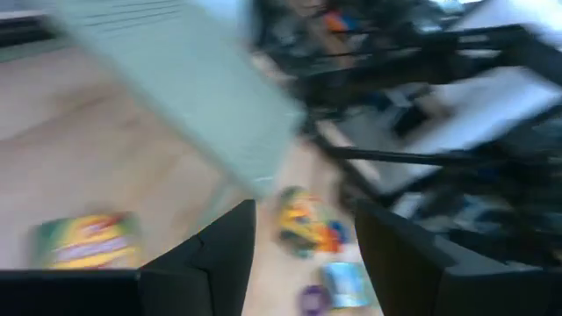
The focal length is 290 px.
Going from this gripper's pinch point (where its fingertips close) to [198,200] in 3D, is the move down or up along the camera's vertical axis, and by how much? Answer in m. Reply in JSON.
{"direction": "down", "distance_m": 0.036}

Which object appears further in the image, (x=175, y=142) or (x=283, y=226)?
(x=283, y=226)

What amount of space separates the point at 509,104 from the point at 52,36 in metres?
5.082

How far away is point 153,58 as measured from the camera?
275 mm

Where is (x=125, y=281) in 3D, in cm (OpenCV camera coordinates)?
(-1.9, 1.5, 3.5)

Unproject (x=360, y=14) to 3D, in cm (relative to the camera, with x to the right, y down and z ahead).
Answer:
(66.9, -126.4, 243.8)

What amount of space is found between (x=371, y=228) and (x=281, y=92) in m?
0.375

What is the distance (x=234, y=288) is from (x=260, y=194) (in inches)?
7.99

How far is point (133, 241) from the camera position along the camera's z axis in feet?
0.900

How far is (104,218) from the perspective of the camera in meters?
0.268

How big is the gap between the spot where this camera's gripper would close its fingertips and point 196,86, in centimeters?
23.4

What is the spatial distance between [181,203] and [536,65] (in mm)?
493

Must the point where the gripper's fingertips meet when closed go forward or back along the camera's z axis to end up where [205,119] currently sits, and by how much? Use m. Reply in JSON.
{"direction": "forward", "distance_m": 0.167}

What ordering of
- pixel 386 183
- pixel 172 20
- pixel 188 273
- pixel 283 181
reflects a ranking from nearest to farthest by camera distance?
1. pixel 188 273
2. pixel 172 20
3. pixel 283 181
4. pixel 386 183

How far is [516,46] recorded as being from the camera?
0.385m

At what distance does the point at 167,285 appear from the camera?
4.0 cm

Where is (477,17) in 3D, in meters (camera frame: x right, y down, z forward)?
(2.749, -2.022, 3.975)

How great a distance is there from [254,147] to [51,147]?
21.3 centimetres

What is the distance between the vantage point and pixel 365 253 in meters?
0.095

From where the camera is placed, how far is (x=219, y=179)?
0.441 m

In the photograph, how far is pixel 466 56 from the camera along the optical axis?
1.445 ft

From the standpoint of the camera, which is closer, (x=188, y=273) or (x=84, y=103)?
(x=188, y=273)

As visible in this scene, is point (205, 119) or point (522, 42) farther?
point (522, 42)

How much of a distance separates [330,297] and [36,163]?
42.9 centimetres

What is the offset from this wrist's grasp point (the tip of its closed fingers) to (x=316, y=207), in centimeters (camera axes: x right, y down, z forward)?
(5.1, 6.6, 40.9)

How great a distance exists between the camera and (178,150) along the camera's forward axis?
1.367 feet

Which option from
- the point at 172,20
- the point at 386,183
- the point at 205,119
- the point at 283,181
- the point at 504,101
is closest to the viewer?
the point at 205,119
